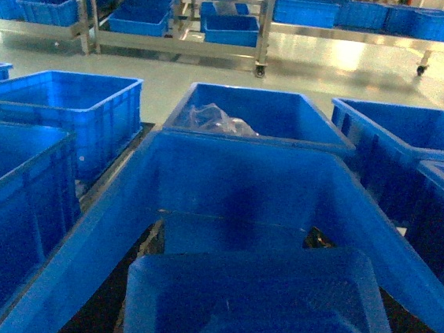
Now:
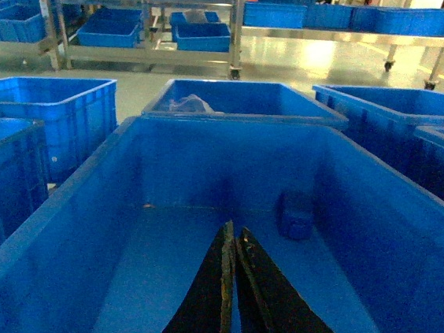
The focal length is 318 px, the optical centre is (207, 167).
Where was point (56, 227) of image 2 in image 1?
[86, 248]
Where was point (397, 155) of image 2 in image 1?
[401, 184]
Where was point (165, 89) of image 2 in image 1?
[187, 96]
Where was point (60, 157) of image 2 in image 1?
[87, 156]
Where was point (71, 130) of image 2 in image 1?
[98, 132]
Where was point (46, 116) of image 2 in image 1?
[77, 120]
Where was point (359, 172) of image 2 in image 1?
[354, 207]
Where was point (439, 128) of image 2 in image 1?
[443, 165]
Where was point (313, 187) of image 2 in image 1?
[315, 209]
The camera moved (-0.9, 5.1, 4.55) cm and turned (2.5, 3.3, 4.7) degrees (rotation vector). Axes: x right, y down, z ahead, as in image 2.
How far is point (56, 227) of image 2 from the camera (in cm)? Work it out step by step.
In image 1: (86, 248)
Lens distortion: small
Without the rotation = (86, 248) rotated by (-2.5, -3.3, -4.7) degrees = (71, 276)
Disparity in y = 276 - 227 = 49 px
Pixels from centre = 276 - 167 = 109 px
Depth = (focal length * move down - pixels from centre * move ahead) / disparity = (318 * 5.1 - 109 * 4.55) / 49 = (1621.8 - 495.95) / 49 = 1125.85 / 49 = 23.0 cm
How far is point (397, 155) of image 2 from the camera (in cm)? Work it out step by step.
In image 1: (401, 184)
Lens distortion: small
Without the rotation = (401, 184) rotated by (-2.5, -3.3, -4.7) degrees = (378, 182)
Disparity in y = 182 - 155 = 27 px
Pixels from centre = 182 - 167 = 15 px
Depth = (focal length * move down - pixels from centre * move ahead) / disparity = (318 * 5.1 - 15 * 4.55) / 27 = (1621.8 - 68.25) / 27 = 1553.55 / 27 = 57.5 cm
